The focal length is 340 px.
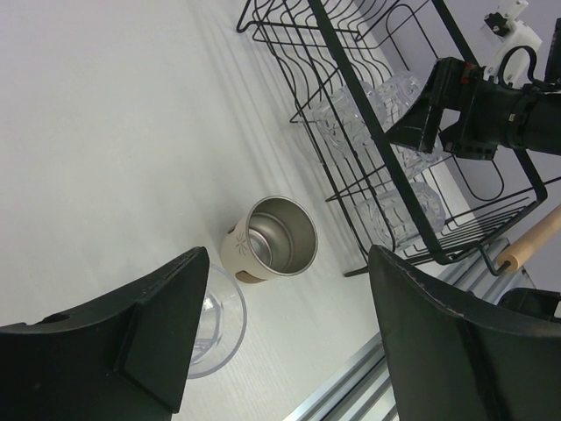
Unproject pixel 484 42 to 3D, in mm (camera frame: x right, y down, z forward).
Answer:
(361, -306, 613)

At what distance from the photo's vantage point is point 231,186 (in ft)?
1.333

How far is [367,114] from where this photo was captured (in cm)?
34.2

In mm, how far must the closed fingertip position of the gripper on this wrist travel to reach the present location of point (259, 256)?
236

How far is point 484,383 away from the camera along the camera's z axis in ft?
0.198

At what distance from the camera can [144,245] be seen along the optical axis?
1.091 feet

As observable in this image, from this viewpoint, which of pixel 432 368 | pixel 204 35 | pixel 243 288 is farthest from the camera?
pixel 204 35

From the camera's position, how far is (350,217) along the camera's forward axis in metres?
0.488

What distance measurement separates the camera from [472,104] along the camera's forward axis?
365 millimetres

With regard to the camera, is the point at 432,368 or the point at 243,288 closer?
the point at 432,368

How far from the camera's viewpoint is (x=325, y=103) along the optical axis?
0.428m

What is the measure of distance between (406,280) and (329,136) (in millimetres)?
375

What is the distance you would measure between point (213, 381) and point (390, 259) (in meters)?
0.270

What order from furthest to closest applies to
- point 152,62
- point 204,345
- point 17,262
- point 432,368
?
point 152,62, point 204,345, point 17,262, point 432,368

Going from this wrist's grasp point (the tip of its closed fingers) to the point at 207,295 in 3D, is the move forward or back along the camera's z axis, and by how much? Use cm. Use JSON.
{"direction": "forward", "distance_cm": 19.8}

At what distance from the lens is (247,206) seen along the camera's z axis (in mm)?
408

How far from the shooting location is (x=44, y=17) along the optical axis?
14.11 inches

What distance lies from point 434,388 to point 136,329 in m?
0.073

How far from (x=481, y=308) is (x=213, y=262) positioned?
311 millimetres

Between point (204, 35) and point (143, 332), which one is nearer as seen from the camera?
point (143, 332)

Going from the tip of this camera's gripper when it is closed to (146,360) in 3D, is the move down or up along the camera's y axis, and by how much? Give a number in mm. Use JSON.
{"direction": "down", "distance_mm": 19}

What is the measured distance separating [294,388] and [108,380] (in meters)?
0.334

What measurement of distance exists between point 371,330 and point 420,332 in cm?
38.0

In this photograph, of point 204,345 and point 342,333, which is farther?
point 342,333

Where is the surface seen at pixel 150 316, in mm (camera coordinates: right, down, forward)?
(-35, 28, 90)

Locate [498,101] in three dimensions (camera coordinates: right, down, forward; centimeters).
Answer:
(22.1, -11.4, 35.2)

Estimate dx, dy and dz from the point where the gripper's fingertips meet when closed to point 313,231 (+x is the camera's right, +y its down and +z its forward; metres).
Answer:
(0.027, 0.002, 0.194)
